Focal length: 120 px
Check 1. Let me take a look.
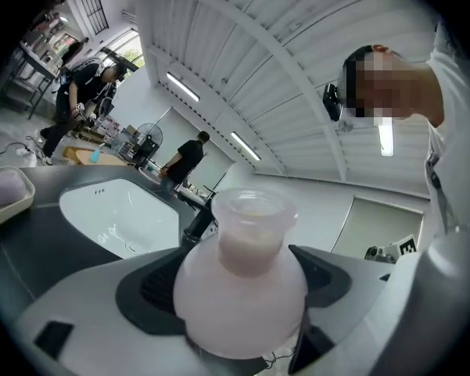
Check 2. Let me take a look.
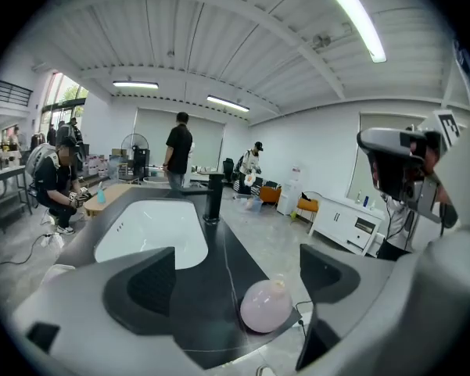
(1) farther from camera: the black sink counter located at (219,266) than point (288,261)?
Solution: No.
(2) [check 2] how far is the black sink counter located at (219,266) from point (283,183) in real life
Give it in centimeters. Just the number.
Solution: 322
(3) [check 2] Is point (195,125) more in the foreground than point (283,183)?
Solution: No.
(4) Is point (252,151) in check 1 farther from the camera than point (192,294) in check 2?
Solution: Yes.
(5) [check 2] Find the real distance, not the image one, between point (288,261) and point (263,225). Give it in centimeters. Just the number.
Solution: 88
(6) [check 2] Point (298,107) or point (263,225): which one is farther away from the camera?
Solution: point (298,107)
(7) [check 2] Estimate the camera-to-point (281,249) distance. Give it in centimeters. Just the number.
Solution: 145
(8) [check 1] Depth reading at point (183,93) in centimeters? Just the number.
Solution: 305
